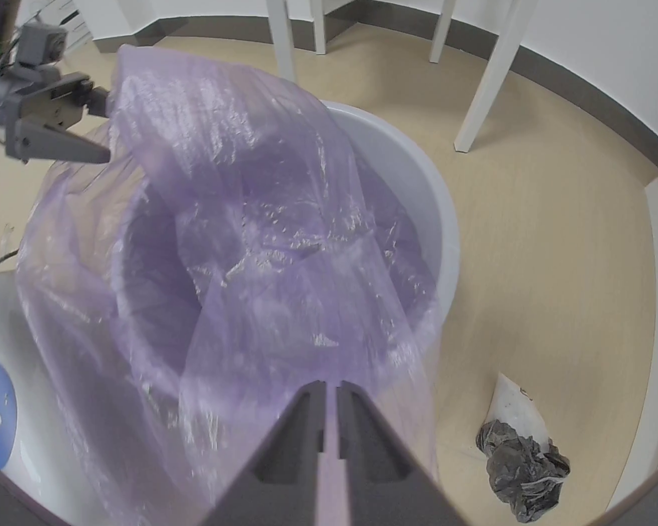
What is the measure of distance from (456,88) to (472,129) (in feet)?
0.828

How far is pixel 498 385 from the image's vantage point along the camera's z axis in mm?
298

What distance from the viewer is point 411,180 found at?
6.78 inches

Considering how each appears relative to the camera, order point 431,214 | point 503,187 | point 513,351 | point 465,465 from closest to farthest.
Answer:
1. point 431,214
2. point 465,465
3. point 513,351
4. point 503,187

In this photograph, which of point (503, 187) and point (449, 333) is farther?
point (503, 187)

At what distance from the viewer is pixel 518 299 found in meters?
0.357

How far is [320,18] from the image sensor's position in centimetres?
51.5

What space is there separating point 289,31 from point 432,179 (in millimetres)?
339

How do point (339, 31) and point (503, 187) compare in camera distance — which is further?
point (339, 31)

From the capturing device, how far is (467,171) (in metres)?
0.446

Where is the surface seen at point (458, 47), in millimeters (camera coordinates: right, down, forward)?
(415, -684, 615)

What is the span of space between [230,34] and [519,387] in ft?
3.898

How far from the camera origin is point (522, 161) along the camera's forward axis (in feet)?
1.489

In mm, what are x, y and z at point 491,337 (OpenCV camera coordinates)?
(241, 112, 341)

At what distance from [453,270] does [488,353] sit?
0.288m

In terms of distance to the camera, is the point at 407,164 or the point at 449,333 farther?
the point at 449,333

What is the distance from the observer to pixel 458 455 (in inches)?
11.30

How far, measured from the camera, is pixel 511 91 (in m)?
0.544

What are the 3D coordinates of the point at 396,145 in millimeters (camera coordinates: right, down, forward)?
(47, -83, 169)

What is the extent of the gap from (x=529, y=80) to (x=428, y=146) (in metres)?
0.555

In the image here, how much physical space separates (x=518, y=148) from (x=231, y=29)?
3.085ft

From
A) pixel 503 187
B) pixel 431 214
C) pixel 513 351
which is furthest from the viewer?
pixel 503 187

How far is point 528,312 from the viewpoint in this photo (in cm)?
34.8
